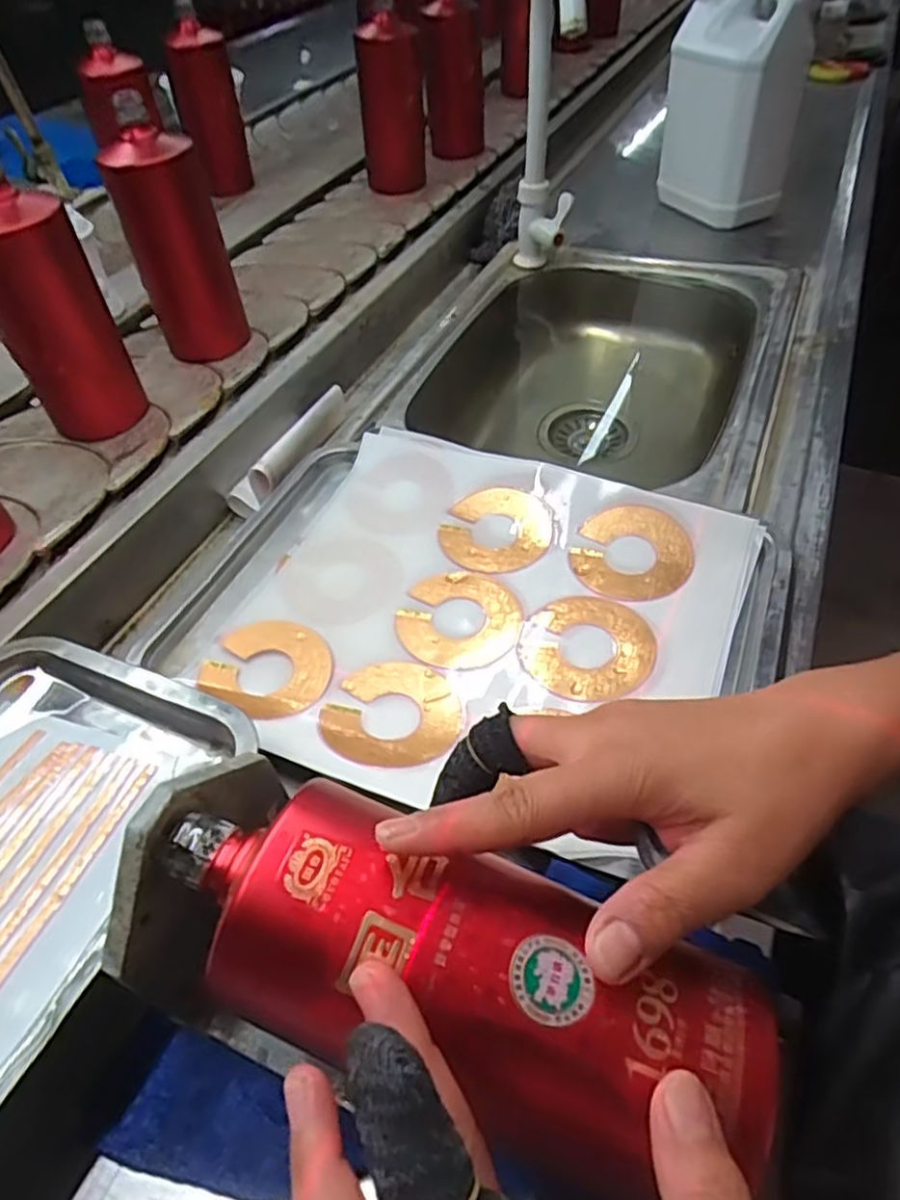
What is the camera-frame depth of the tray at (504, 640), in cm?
47.1
